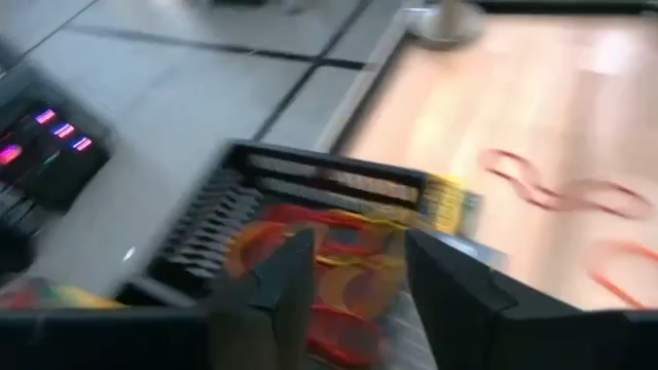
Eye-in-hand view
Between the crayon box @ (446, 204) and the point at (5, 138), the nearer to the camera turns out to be the crayon box @ (446, 204).
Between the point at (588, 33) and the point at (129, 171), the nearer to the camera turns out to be the point at (588, 33).
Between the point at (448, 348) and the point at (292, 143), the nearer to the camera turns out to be the point at (448, 348).
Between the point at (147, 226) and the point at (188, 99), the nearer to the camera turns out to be the point at (147, 226).
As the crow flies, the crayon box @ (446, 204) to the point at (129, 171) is 2.1 metres.
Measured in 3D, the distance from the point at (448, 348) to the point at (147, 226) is 1.9 metres.
